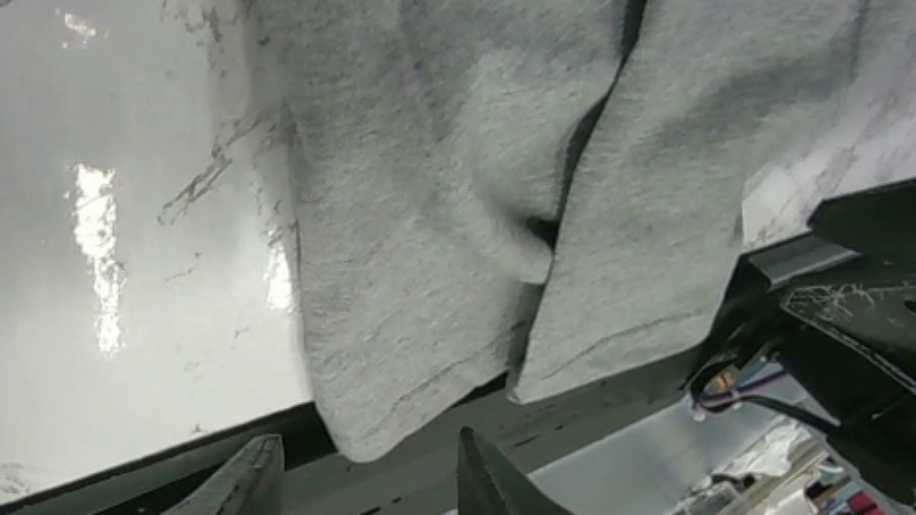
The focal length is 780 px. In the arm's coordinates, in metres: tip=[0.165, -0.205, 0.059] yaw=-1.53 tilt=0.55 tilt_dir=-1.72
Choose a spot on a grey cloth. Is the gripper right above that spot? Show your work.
Grey cloth: pixel (457, 20)
Spot straight below the gripper: (242, 260)
Gap right in the picture ≈ 0.046 m
Gap up in the picture ≈ 0.050 m
Picture right, in the arm's axes = (cos(yaw), sin(yaw)) = (cos(-1.53), sin(-1.53)) = (0.041, -0.999)
Picture up, in the arm's axes = (-sin(yaw), cos(yaw)) = (0.999, 0.041)
Move = gap right × picture right + gap up × picture up = 0.046 × (0.041, -0.999) + 0.050 × (0.999, 0.041) = (0.052, -0.044) m
Target = tip + move = (0.165, -0.205) + (0.052, -0.044) = (0.217, -0.249) m
Distance to move = √(0.052² + (-0.044)²) = 0.068 m
Lined up (within 0.02 m)? 0.068 ≥ 0.02, so no
